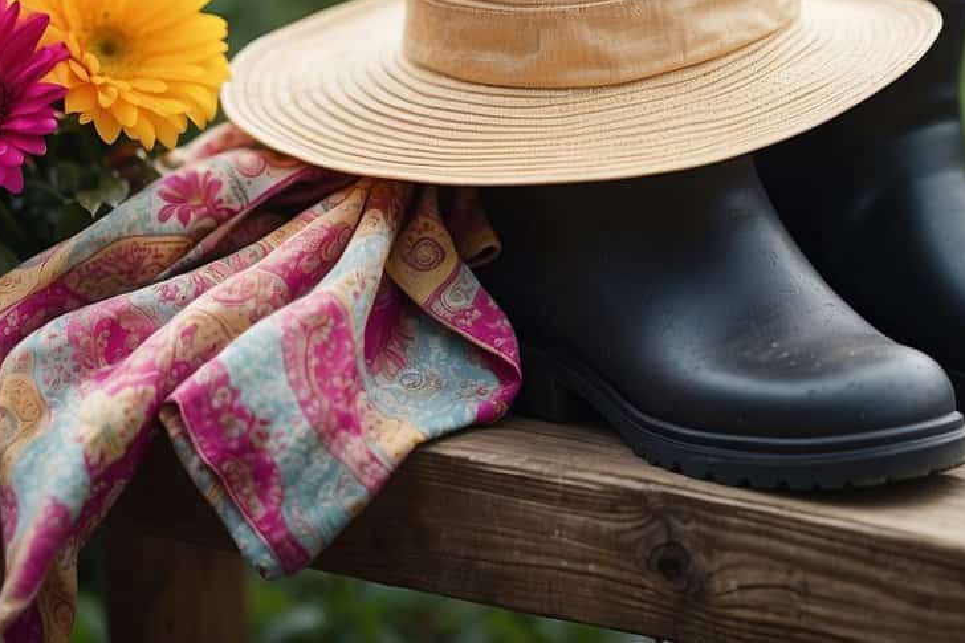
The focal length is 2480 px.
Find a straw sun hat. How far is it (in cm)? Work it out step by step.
Position in the image: (581, 21)
Opposite edges: (231, 78), (924, 3)
Span in pixels = sqrt((924 - 231)^2 + (78 - 3)^2) = 697 px
Real span: about 36.9 cm
Distance from the camera = focal length * real span / span in pixels = 2480 * 36.9 / 697 = 131.3 cm
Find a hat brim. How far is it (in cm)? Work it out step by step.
Position in the image: (560, 130)
Opposite edges: (229, 117), (929, 47)
Span in pixels = sqrt((929 - 229)^2 + (117 - 47)^2) = 703 px
Real span: about 37.4 cm
Distance from the camera = focal length * real span / span in pixels = 2480 * 37.4 / 703 = 131.9 cm
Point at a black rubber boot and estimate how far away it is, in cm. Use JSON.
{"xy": [956, 239], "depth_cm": 132.4}
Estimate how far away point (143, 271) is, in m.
1.34
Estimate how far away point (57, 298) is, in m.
1.33
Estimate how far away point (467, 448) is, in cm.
127.4
